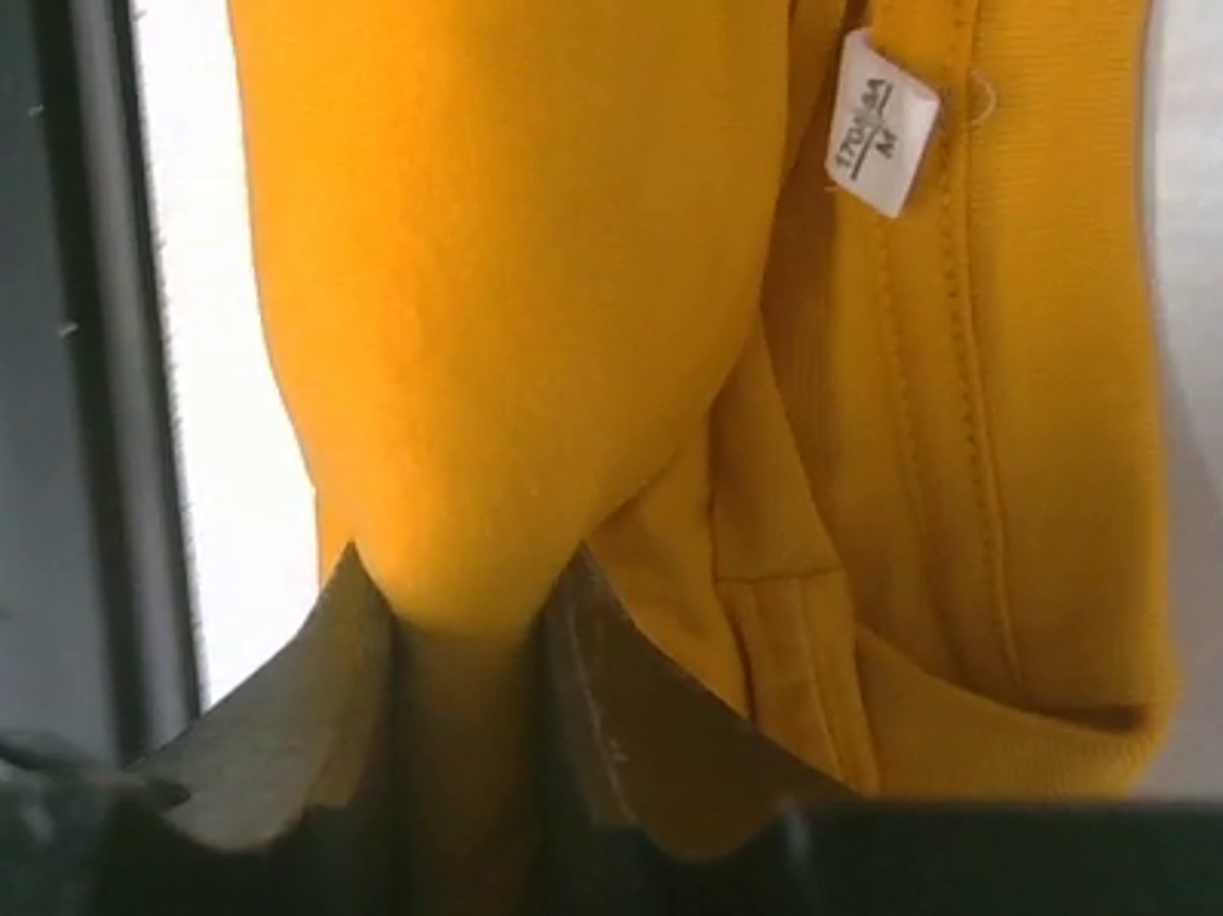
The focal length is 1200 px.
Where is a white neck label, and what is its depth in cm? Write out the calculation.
Pixel: (887, 124)
Endpoints: (870, 207), (894, 62)
Size in the image = sqrt((894 - 870)^2 + (207 - 62)^2) = 147 px
Physical size ≈ 1.5 cm
Distance from the camera = focal length * physical size / size in the image = 1200 * 1.5 / 147 = 12.2 cm
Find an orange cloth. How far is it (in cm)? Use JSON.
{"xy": [482, 139], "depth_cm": 9.9}
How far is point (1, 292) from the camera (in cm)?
28.5
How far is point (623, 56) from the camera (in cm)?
10.1
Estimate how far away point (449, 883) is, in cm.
10.5
